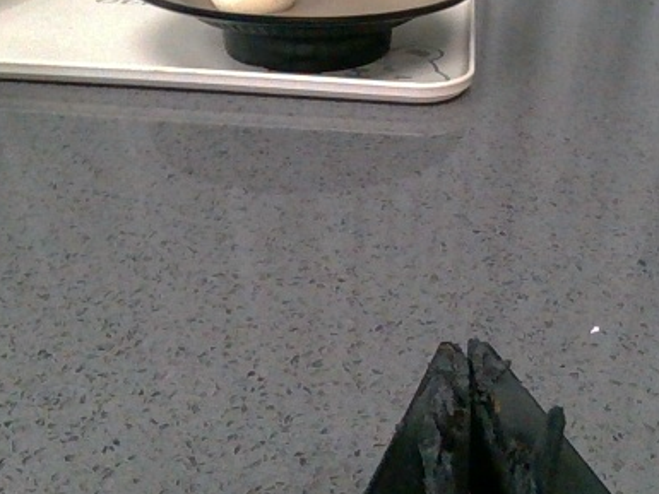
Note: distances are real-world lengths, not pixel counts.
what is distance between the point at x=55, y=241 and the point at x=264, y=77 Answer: around 6.3 inches
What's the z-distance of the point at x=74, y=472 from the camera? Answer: around 7.3 inches
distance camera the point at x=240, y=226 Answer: around 11.1 inches
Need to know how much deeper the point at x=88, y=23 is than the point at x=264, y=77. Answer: around 5.8 inches
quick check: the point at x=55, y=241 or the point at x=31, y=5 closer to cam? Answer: the point at x=55, y=241
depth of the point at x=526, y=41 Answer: around 19.1 inches
